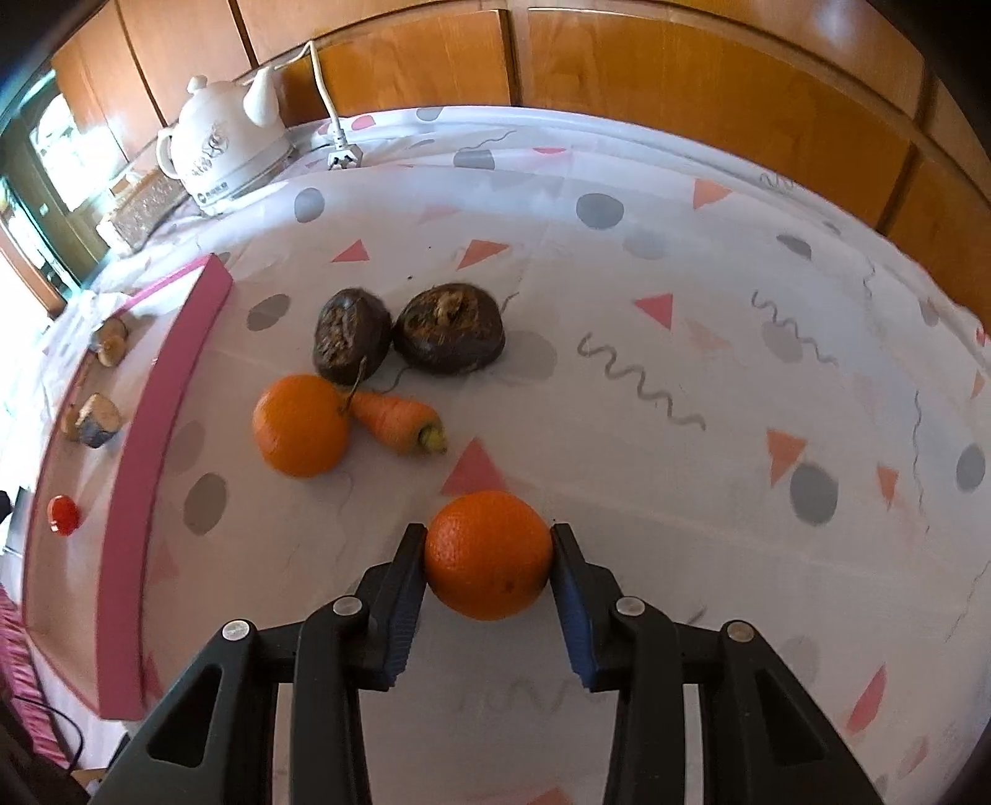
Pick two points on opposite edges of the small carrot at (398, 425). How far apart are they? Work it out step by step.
True size: about 1.9 cm
Endpoints: (393, 450), (404, 398)
Apparent size = sqrt((404 - 393)^2 + (450 - 398)^2) = 53 px
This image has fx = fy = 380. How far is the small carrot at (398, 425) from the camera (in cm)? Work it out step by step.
Distance = focal length * true size / apparent size = 380 * 1.9 / 53 = 13.6 cm
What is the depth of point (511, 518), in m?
0.103
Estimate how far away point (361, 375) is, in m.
0.148
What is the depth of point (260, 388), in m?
0.170
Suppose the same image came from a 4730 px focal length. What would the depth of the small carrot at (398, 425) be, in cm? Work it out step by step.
Distance = focal length * true size / apparent size = 4730 * 1.9 / 53 = 169.6 cm
